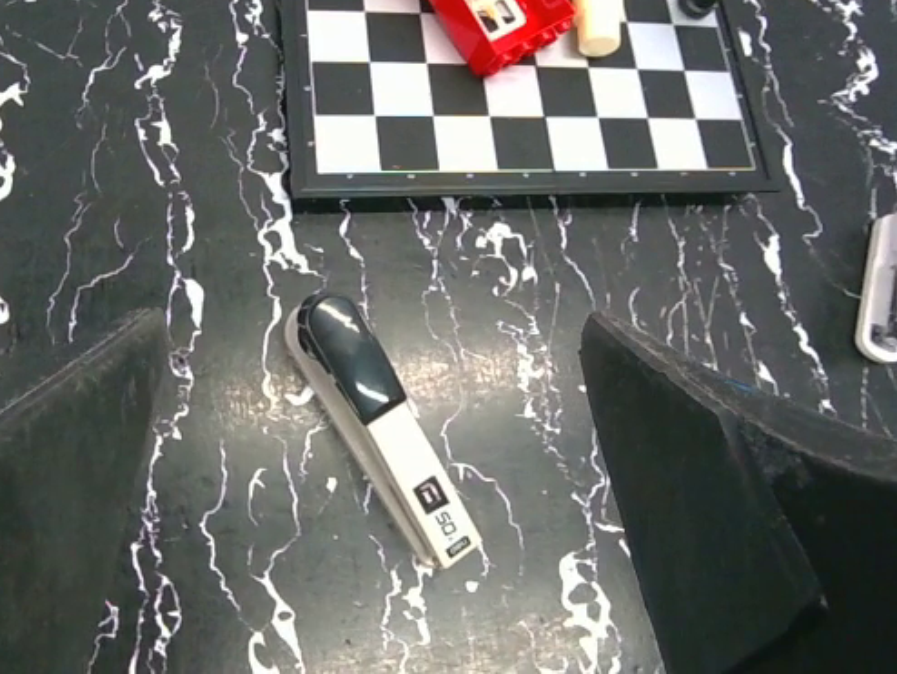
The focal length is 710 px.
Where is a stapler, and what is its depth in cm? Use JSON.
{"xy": [376, 429], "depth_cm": 33.7}
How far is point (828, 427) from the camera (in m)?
0.09
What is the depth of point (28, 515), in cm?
9.2
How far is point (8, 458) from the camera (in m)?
0.09
